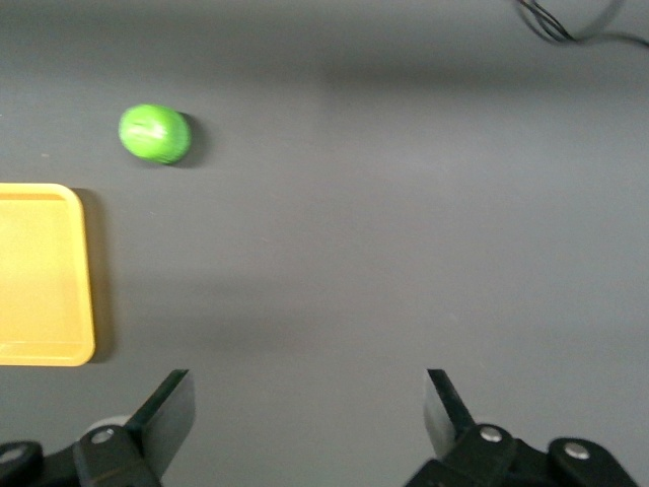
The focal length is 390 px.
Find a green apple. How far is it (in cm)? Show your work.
Pixel: (154, 134)
Opposite edges: (150, 162), (159, 106)
Size in pixels = √((159 - 150)² + (162 - 106)²) = 57 px
Real size ≈ 7.0 cm
Depth = focal length × real size / size in pixels = 390 × 7.0 / 57 = 47.9 cm
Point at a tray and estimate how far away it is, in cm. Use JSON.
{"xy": [41, 274], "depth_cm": 57.9}
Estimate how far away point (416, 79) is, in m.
0.52
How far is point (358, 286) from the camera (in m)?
0.56
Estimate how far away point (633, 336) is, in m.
0.56
